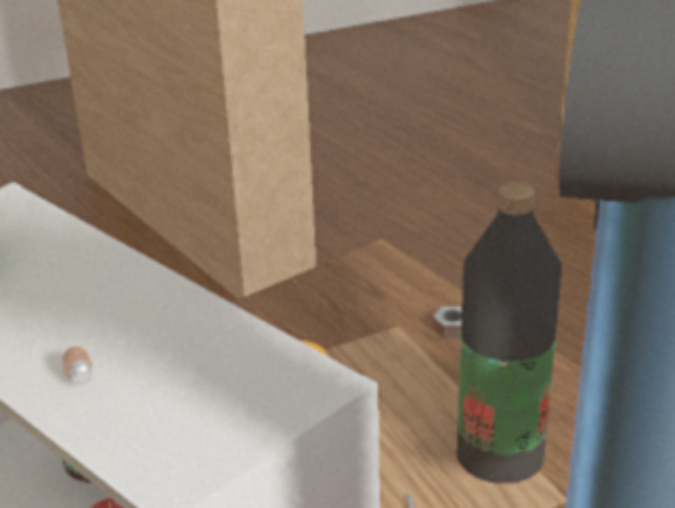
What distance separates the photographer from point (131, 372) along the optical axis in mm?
938

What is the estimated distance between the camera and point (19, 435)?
4.216 ft

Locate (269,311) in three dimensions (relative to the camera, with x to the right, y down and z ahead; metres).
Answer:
(-0.086, 0.073, 1.499)

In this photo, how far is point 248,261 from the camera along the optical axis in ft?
8.836

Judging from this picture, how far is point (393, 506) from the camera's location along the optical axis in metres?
1.198

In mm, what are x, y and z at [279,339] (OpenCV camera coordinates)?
(-47, 69, 970)

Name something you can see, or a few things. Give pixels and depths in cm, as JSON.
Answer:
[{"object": "bottle", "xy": [508, 343], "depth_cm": 113.1}]

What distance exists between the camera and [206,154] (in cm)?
263.9

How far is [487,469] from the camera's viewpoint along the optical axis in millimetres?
1218

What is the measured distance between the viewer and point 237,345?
0.964m

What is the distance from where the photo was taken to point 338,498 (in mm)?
935
